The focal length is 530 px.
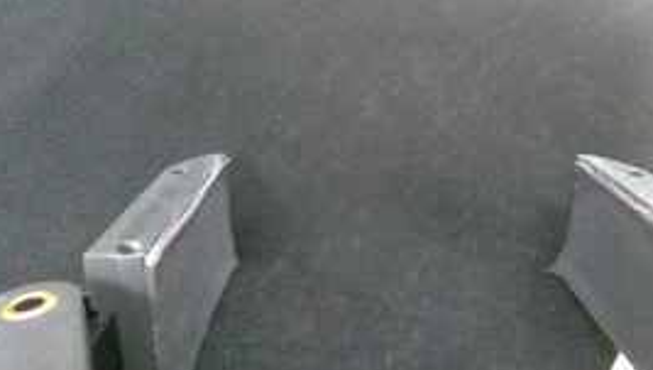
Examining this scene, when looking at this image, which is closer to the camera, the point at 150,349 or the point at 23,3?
the point at 150,349

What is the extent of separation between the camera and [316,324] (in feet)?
0.303

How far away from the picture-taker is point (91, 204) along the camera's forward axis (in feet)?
0.368

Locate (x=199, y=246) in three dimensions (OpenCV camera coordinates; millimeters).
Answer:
(-19, 9, 82)

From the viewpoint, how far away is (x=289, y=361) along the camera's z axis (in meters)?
0.089

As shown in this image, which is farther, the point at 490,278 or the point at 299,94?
the point at 299,94

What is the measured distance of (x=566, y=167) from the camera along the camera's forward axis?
10.5cm

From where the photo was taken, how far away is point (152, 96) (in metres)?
0.126

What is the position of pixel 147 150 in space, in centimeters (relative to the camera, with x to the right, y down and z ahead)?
(-3.9, -0.8, 11.8)

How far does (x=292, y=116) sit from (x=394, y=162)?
0.087 feet

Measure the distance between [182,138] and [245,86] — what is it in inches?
0.75

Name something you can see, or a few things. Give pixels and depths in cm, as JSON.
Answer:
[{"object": "smooth black cloth", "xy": [321, 45], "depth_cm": 13.0}]

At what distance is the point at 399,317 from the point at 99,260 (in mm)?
49

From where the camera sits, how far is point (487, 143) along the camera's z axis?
0.107 meters

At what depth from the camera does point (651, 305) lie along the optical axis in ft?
0.239

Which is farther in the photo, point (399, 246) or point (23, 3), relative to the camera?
point (23, 3)

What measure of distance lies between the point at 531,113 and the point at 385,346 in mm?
58

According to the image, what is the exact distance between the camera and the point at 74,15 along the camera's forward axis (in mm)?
147
